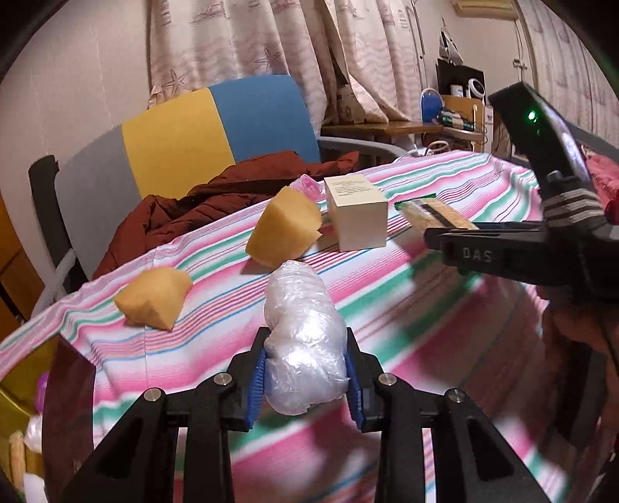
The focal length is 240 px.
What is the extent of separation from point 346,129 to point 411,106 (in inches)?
29.17

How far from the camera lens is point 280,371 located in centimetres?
8.2

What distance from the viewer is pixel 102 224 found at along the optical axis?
2.105 ft

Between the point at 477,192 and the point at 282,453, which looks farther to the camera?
the point at 477,192

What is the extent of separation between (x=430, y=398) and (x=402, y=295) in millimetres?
119

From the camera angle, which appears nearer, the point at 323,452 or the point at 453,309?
the point at 323,452

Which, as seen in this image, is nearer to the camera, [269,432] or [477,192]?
[269,432]

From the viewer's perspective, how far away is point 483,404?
91 millimetres

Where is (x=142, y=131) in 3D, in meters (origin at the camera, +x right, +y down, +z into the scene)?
(-0.593, -0.511, 0.614)

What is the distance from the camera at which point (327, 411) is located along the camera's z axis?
0.114 m

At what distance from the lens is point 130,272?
283 mm

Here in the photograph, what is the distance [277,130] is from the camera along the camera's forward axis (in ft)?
2.746

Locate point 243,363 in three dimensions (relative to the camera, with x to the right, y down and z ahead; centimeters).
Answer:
(-2.3, 3.5, 8.3)

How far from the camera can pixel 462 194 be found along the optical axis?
313 mm

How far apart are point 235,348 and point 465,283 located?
0.195m

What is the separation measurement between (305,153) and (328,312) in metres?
0.969

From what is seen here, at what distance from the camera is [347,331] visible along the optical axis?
0.346ft

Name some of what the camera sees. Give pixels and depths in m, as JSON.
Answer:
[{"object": "striped tabletop", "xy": [406, 294], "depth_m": 0.176}]
